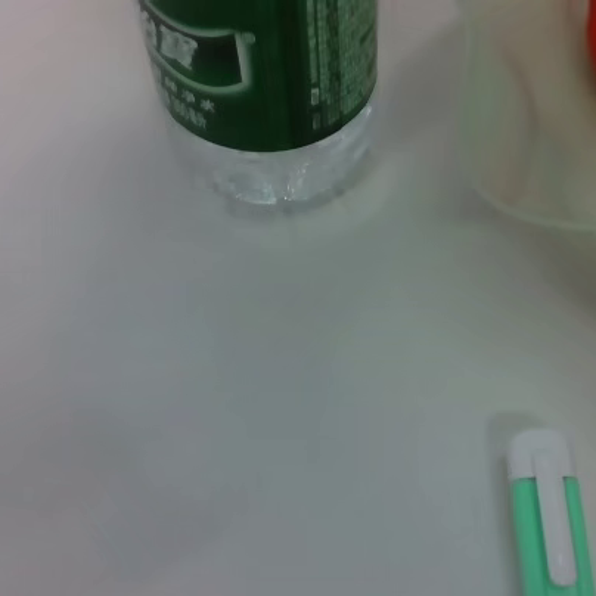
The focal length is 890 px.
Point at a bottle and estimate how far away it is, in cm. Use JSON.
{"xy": [267, 81], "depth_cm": 20.8}
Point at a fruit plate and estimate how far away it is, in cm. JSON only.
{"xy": [555, 155], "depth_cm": 26.1}
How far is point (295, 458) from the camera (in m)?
0.220
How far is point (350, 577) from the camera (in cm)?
20.7
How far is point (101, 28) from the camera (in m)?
0.285
